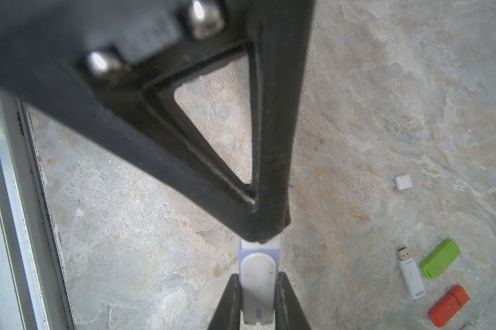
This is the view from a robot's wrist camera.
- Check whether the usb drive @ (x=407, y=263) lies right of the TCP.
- yes
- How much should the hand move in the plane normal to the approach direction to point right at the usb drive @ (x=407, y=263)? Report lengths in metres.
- right 0.181 meters / down 0.103 meters
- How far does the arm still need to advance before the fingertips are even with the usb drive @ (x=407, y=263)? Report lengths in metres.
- 0.096 meters
